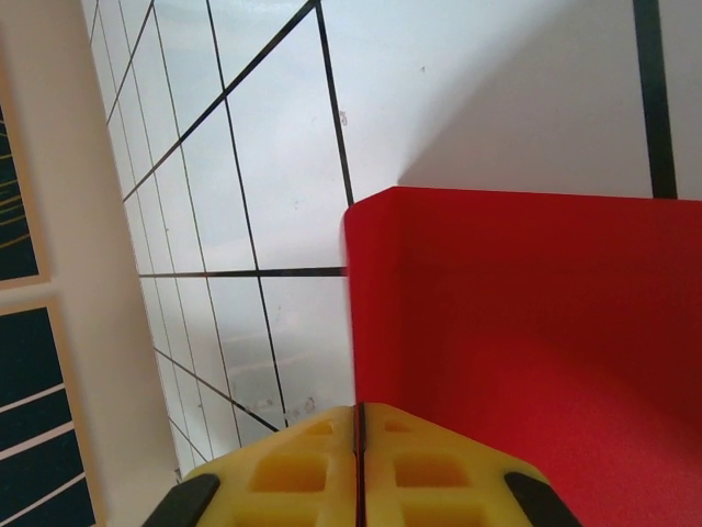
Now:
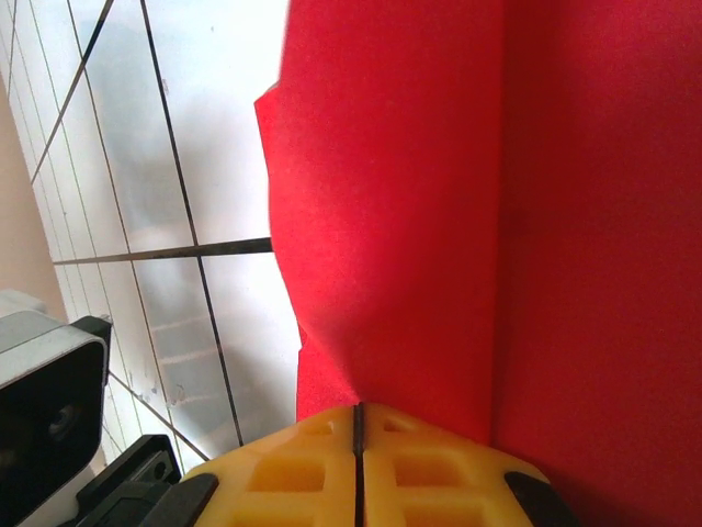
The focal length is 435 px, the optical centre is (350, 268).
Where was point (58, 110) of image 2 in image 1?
[178, 135]
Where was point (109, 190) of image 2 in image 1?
[238, 210]
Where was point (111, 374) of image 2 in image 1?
[205, 384]
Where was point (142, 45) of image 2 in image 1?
[315, 80]
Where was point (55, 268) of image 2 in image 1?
[141, 280]
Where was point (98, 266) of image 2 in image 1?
[207, 280]
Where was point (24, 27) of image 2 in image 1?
[147, 61]
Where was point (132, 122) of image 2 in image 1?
[286, 149]
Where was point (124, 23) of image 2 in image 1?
[293, 60]
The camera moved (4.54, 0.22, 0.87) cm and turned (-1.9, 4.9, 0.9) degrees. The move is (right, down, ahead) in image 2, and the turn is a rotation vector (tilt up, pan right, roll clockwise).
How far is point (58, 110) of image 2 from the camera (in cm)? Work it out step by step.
In image 1: (178, 135)
Lens distortion: small
Without the rotation = (178, 135) rotated by (1.9, -4.9, -0.9) degrees = (129, 117)
Parallax in x = 129 − 58 = 71 px
Pixels from centre = 129 − 350 = -221 px
Depth = (focal length × move right − pixels from centre × move ahead) / parallax = (435 × 4.54 − (-221) × 0.87) / 71 = (1974.9 − (-192.27)) / 71 = 2167.17 / 71 = 30.5 cm
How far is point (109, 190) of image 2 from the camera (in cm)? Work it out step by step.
In image 1: (238, 210)
Lens distortion: small
Without the rotation = (238, 210) rotated by (1.9, -4.9, -0.9) degrees = (196, 196)
Parallax in x = 196 − 109 = 87 px
Pixels from centre = 196 − 350 = -154 px
Depth = (focal length × move right − pixels from centre × move ahead) / parallax = (435 × 4.54 − (-154) × 0.87) / 87 = (1974.9 − (-133.98)) / 87 = 2108.88 / 87 = 24.2 cm
